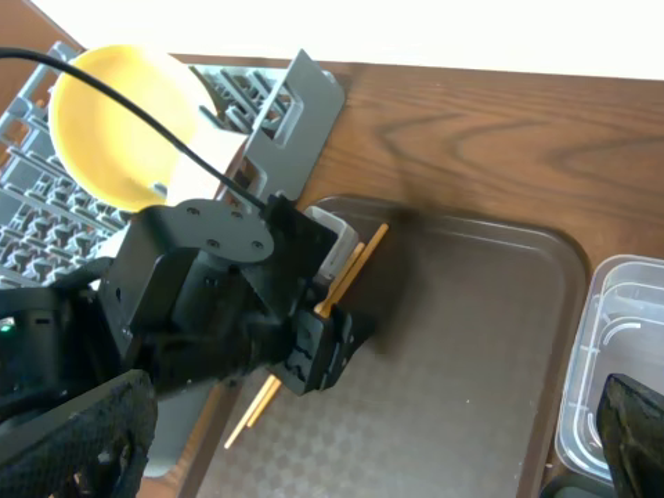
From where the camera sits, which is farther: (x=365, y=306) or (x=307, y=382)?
(x=365, y=306)

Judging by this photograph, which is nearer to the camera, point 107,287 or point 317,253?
point 107,287

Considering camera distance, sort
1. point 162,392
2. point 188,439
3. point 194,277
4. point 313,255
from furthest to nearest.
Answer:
point 188,439, point 313,255, point 162,392, point 194,277

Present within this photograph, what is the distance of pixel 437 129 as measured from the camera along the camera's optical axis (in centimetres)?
49.1

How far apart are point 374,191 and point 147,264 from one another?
0.307 m

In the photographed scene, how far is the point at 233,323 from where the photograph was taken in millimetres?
278

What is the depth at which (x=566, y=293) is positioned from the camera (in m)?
0.364

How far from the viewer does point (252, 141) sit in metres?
0.457

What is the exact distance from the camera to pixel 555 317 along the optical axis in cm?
36.2

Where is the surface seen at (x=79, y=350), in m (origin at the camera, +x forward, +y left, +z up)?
(0.246, 0.131, -0.053)

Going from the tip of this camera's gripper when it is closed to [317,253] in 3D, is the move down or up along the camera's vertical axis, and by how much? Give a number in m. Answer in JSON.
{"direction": "up", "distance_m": 0.031}

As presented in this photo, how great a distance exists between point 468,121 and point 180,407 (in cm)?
41.8

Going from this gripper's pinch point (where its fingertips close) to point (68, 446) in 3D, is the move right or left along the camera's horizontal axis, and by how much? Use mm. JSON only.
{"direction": "left", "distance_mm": 48}

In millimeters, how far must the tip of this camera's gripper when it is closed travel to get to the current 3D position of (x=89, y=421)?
51

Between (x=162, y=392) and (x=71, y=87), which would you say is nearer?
(x=162, y=392)

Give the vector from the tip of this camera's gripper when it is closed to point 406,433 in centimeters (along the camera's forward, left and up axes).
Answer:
(28.2, -5.5, -12.2)

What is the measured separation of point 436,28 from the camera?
0.478 meters

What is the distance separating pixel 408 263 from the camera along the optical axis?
0.438 meters

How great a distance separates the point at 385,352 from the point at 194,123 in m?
0.349

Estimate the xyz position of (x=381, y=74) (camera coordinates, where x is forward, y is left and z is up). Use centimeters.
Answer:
(55.9, -6.3, 22.0)

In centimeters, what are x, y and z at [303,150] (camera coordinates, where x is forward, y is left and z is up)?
(52.1, 3.1, 11.4)

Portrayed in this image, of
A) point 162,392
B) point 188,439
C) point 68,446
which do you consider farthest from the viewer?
point 188,439

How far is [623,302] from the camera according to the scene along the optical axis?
0.335m

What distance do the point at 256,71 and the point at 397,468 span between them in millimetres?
437

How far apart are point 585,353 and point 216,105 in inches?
20.01

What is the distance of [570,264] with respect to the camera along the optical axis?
1.218 feet

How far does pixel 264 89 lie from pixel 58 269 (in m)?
0.374
